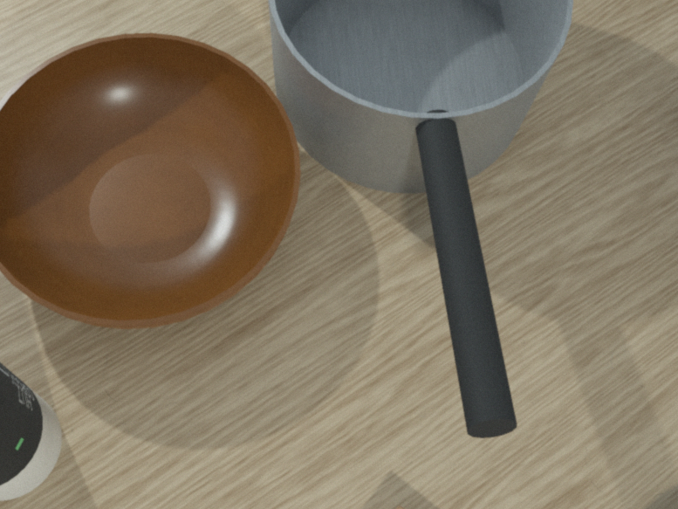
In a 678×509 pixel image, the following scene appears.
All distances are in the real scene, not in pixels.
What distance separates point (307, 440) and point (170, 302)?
0.108m

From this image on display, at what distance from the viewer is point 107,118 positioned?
1.787 ft

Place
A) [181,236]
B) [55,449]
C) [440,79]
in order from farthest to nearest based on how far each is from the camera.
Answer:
1. [440,79]
2. [181,236]
3. [55,449]

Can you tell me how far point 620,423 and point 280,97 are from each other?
278mm

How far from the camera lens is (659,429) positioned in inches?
19.80

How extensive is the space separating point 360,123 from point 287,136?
0.049 meters

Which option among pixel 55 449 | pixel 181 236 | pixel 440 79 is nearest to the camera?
pixel 55 449

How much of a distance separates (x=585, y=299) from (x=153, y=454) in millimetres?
266

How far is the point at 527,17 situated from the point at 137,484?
36.4cm

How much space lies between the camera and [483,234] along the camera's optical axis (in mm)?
543

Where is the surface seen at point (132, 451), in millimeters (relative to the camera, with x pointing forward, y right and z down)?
(484, -113, 107)

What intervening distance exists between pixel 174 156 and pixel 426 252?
165mm

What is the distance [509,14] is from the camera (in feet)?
1.903

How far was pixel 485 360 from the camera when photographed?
15.27 inches

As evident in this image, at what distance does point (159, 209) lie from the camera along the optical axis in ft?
1.750

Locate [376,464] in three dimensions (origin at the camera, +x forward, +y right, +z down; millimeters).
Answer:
(488, 21, 115)

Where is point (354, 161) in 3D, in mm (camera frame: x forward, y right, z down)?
(524, 9, -55)

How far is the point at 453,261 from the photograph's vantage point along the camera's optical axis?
41.7 cm

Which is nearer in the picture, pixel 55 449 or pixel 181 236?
pixel 55 449

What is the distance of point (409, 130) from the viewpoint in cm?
47.4

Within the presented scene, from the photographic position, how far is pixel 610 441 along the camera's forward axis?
1.637ft

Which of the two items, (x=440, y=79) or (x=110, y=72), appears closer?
(x=110, y=72)

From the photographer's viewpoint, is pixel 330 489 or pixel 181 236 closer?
pixel 330 489
